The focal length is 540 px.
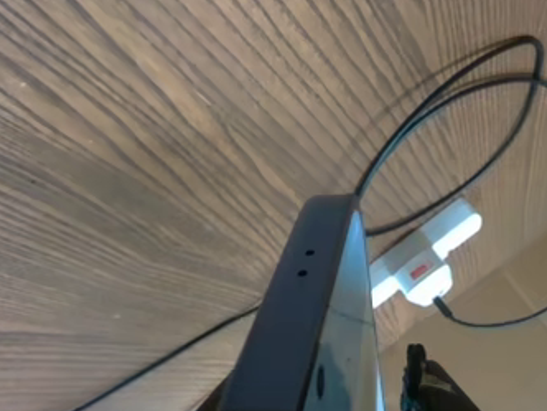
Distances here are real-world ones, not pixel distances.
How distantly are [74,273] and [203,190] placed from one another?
0.271ft

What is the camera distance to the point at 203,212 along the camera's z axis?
1.062 ft

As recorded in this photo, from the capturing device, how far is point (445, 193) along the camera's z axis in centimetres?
49.0

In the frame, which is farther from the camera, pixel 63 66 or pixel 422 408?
pixel 63 66

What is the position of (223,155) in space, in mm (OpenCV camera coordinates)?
(-26, -27, 291)

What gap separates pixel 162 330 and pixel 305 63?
245mm

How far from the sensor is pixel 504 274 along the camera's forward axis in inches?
33.51

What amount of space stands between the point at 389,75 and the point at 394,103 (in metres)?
0.029

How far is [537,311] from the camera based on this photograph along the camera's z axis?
81.3 centimetres

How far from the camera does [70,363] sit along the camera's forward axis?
38.9cm

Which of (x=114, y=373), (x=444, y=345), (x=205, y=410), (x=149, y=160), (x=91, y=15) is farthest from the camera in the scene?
(x=444, y=345)

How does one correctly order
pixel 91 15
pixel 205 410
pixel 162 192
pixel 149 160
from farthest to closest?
pixel 162 192 → pixel 149 160 → pixel 91 15 → pixel 205 410

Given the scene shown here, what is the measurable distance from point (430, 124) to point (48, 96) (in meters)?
0.254

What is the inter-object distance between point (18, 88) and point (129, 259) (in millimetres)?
140

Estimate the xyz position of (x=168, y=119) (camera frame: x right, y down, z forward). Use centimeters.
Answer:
(-4.7, -3.9, 25.3)

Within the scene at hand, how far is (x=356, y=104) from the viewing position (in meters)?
0.312

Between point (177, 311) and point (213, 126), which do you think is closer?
point (213, 126)

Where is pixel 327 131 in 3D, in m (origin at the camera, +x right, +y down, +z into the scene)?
(0.033, -0.044, 0.318)

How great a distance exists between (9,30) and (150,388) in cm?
37.7

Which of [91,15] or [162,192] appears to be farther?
[162,192]

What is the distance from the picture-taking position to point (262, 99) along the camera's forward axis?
0.890ft

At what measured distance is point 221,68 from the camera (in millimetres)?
243

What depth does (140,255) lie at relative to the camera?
327mm
